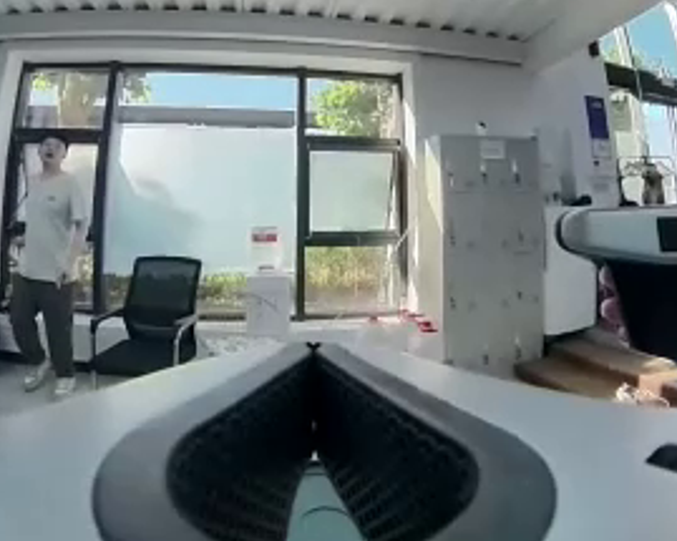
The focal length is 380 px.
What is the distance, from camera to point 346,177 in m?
3.129

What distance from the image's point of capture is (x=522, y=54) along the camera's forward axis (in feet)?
9.581

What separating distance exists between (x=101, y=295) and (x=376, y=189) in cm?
244.5

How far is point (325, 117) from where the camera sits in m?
3.022

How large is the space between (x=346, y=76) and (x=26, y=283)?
289.9 centimetres

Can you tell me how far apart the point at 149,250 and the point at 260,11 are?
83.38 inches

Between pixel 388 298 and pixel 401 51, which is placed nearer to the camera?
pixel 401 51

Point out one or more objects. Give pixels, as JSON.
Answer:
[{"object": "green box", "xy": [328, 534]}]

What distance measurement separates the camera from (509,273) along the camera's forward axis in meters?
2.714

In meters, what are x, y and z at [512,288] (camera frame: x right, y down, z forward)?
(1.266, 0.170, 2.735)

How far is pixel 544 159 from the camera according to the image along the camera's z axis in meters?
2.735

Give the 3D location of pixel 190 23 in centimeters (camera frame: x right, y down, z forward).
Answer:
(-112.6, -179.5, 228.6)

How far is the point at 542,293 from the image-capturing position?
110.10 inches

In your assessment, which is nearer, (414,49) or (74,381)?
(74,381)

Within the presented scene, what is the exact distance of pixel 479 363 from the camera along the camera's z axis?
2.755 meters

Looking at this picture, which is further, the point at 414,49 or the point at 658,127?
the point at 658,127

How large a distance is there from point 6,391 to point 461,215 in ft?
10.715

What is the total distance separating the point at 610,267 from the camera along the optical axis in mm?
211
